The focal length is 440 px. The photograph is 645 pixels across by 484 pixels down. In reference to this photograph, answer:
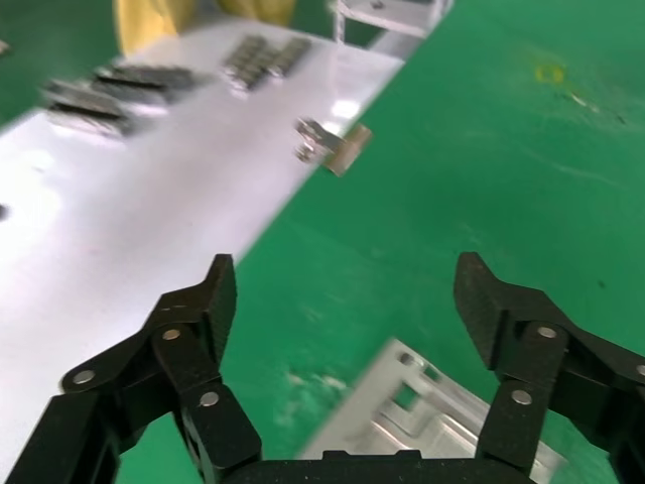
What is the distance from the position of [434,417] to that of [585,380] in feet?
0.620

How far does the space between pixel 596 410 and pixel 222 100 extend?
2.157ft

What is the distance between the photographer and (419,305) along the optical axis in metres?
0.330

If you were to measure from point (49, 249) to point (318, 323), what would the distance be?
348 mm

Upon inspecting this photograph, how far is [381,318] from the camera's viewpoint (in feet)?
1.058

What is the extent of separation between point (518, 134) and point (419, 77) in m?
0.136

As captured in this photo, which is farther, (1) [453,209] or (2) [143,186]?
(2) [143,186]

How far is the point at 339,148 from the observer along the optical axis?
430 millimetres

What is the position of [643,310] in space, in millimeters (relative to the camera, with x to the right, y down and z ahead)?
(244, 52, 334)

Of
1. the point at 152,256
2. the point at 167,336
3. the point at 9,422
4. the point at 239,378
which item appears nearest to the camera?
the point at 167,336

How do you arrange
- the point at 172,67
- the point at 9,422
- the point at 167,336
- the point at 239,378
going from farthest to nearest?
1. the point at 172,67
2. the point at 9,422
3. the point at 239,378
4. the point at 167,336

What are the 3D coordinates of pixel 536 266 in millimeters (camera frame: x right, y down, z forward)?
(173, 20, 356)

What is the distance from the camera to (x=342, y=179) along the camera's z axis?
1.342 feet

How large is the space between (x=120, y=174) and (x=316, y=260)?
13.57 inches

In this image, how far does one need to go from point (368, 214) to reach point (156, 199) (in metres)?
0.289

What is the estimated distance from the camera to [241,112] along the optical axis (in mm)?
653

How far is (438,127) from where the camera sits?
1.517 feet

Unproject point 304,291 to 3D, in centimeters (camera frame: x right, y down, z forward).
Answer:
(-1.4, 3.8, 33.4)

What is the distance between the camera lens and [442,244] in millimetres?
366

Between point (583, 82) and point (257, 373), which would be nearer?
point (257, 373)

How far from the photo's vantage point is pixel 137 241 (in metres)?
0.493

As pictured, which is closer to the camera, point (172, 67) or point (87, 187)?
point (87, 187)

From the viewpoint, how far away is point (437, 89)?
506 mm
